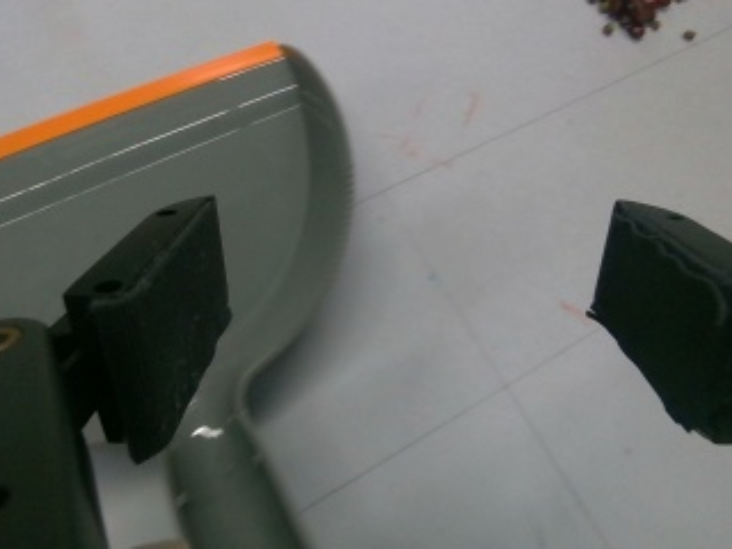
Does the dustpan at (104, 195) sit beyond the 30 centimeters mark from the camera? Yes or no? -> no
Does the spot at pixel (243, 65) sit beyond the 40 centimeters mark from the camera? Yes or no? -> no
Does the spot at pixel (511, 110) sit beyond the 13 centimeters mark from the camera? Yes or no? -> yes
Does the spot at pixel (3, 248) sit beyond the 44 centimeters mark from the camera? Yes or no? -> no
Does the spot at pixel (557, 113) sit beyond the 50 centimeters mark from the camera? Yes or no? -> no
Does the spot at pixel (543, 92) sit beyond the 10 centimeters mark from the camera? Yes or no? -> yes
